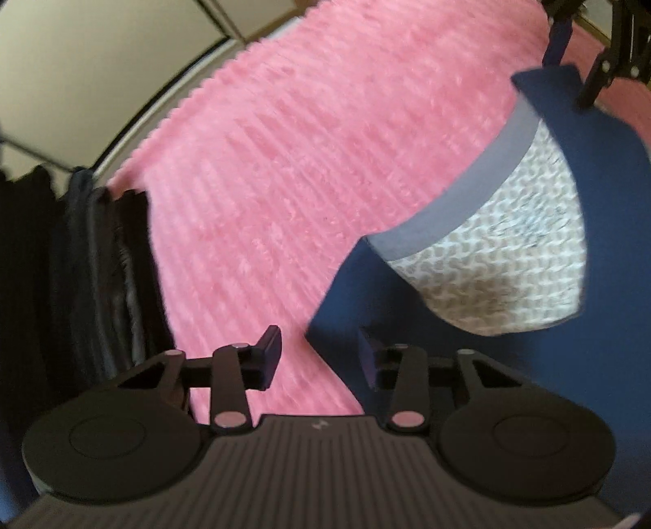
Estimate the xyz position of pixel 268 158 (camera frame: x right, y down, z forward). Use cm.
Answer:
(-3.9, -7.7, 21.6)

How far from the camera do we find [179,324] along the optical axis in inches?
8.45

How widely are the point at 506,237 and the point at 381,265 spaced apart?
0.077 metres

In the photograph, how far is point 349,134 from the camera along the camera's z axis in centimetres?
19.9

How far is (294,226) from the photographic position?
199mm

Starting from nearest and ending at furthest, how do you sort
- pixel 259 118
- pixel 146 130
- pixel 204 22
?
pixel 259 118
pixel 204 22
pixel 146 130

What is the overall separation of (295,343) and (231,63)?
0.278 m

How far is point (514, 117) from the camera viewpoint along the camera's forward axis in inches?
6.36

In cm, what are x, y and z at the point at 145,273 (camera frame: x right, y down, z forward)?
(-14.9, 1.1, 22.7)

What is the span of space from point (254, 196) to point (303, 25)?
0.642 ft

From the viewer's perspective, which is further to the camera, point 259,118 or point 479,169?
point 259,118

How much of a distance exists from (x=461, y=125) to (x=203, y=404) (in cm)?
26.5

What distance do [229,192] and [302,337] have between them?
122 mm

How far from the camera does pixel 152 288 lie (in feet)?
0.738

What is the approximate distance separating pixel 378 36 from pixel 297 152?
0.136 m

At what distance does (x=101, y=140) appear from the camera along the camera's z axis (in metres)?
0.899

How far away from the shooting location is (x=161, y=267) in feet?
0.757

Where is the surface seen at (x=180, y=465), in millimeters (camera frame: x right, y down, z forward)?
(-27, 39, 44)

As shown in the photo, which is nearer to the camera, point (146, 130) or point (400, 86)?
point (400, 86)

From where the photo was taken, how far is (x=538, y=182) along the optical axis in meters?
0.150

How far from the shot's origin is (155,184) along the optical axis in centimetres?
25.4

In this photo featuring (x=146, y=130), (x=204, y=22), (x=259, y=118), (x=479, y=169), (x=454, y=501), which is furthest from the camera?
(x=146, y=130)

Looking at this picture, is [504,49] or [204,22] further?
[204,22]
